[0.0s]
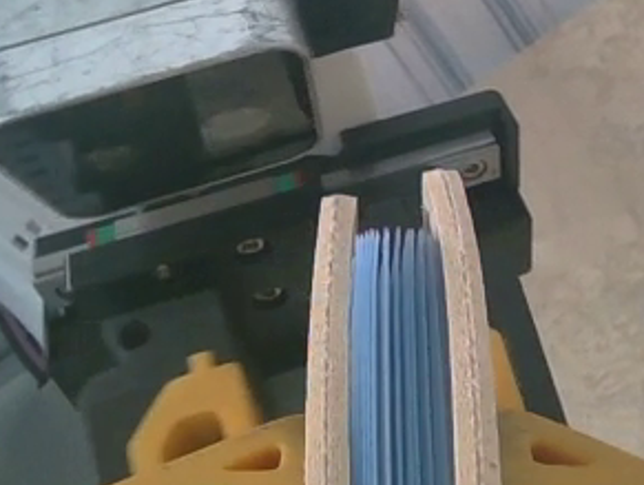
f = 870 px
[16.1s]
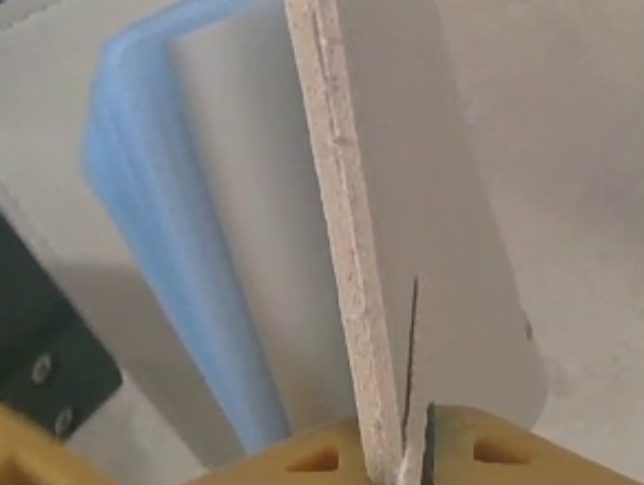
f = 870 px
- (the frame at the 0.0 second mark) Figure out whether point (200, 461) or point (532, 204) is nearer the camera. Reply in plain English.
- Looking at point (532, 204) and point (200, 461), the camera sits closer to point (200, 461).
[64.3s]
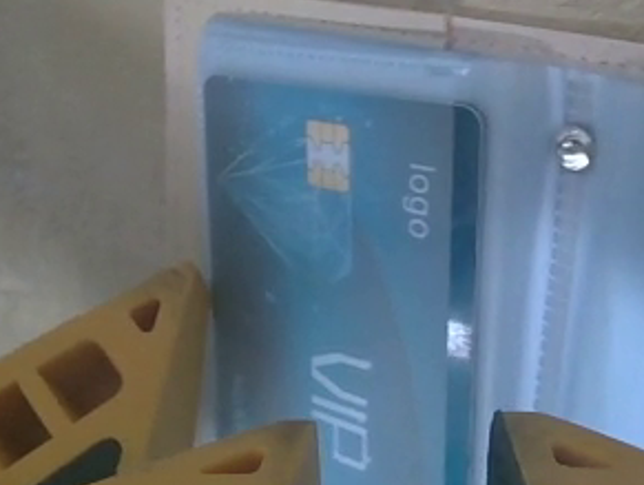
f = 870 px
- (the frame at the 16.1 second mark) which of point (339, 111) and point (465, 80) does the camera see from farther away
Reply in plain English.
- Of the two, point (339, 111) and point (465, 80), the farther is point (465, 80).
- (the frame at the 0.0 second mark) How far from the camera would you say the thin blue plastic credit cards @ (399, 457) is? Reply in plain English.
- The estimated depth of the thin blue plastic credit cards @ (399, 457) from the camera is 7.0 cm.
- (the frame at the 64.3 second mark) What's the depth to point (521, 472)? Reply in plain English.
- From the look of it, point (521, 472) is 7.9 cm from the camera.
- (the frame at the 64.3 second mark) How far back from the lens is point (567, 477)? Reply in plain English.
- The camera's distance to point (567, 477) comes out to 7.7 cm.
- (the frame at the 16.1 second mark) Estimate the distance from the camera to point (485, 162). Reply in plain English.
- The z-distance from the camera to point (485, 162) is 49.7 cm.
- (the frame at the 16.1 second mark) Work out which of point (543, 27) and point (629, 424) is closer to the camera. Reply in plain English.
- Of the two, point (543, 27) and point (629, 424), the one nearest the camera is point (629, 424).
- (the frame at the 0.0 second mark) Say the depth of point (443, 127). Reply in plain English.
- The depth of point (443, 127) is 16.9 cm.
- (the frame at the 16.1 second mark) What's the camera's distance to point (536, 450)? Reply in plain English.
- Looking through the camera, point (536, 450) is about 8.2 cm away.
